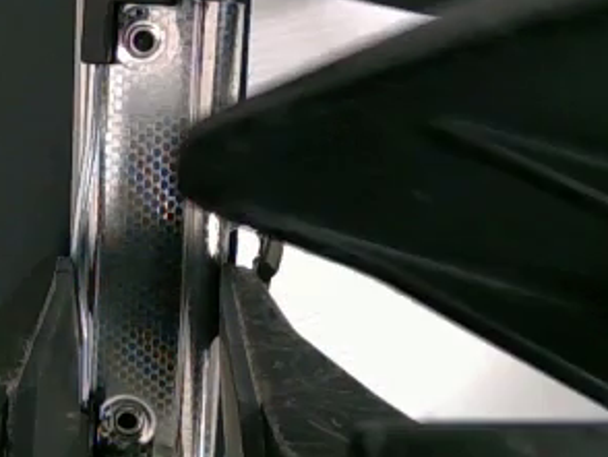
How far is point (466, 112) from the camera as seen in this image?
0.319 feet

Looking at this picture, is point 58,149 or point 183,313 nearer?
point 183,313

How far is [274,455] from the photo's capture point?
0.215 feet

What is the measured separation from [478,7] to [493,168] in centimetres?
2.0

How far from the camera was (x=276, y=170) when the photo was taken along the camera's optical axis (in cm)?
10.8

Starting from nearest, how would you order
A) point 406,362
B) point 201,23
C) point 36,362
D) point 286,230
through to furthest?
point 36,362
point 286,230
point 201,23
point 406,362

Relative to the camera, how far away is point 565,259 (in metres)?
0.109

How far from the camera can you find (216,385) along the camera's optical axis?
145mm

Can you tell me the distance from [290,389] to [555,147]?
4.2cm

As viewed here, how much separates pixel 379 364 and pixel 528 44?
0.601 feet

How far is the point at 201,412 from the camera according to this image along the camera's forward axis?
5.66 inches

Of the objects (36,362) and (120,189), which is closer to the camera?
(36,362)

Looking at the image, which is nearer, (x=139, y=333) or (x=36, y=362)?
(x=36, y=362)

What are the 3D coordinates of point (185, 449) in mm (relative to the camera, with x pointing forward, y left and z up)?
(143, 21, -39)

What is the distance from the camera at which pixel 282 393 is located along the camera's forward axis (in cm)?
8.6

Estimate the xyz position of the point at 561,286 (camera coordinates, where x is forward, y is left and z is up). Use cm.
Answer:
(11.2, -3.3, -0.7)

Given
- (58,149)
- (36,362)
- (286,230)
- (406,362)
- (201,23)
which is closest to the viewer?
(36,362)

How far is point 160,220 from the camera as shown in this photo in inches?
5.57

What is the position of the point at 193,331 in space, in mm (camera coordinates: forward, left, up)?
(141, 20, -18)

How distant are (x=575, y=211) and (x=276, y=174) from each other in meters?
0.037

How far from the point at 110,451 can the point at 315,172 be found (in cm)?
6.8

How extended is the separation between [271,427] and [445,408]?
0.691 feet

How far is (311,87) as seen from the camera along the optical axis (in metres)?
0.101
